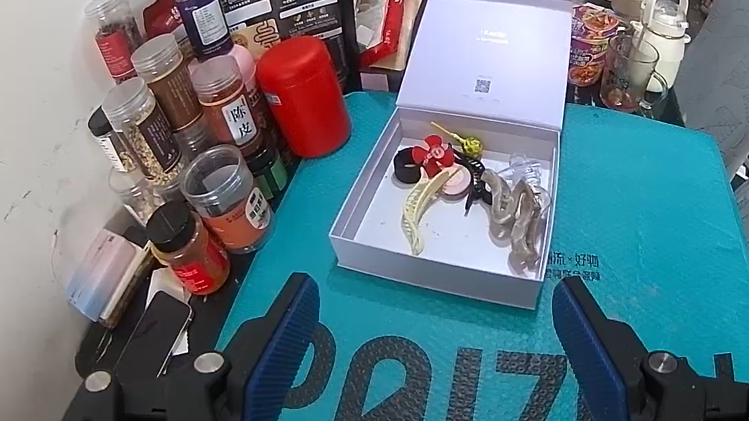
Q1. If the image were flipped left-to-right, on which side of the red canister at (294,73) would the cream kettle at (662,27) be, left or right?
A1. left

Q2. To put a marker next to the red canister at (294,73) on the side farthest from the cream kettle at (662,27), should it go on the left or right of the red canister at (294,73) in the photo?
A2. left

